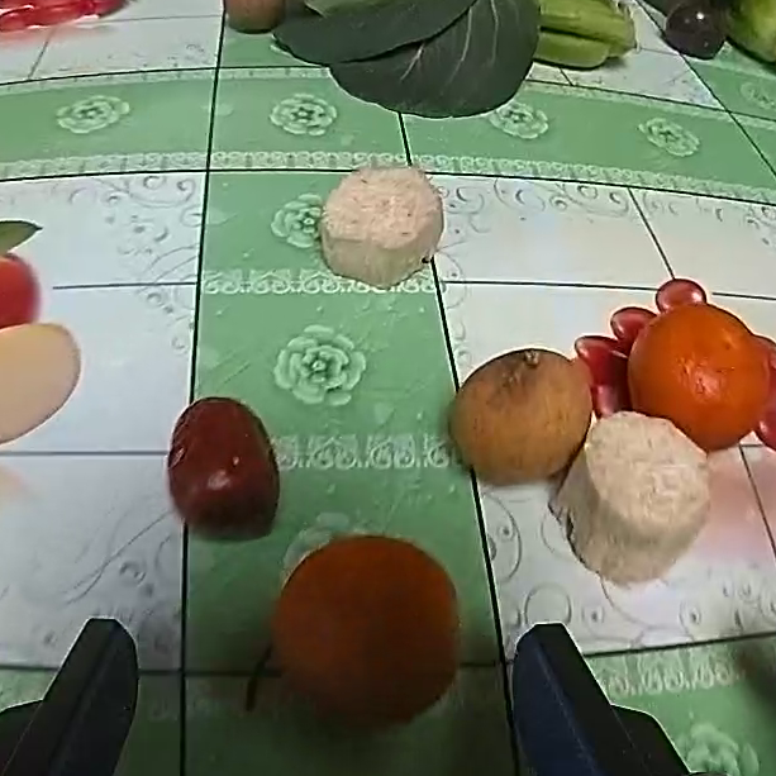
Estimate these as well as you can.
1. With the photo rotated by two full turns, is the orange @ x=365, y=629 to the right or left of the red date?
right
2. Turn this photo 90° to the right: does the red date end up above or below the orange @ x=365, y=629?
above
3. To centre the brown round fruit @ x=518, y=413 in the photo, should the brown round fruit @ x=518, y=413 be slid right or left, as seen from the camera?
left
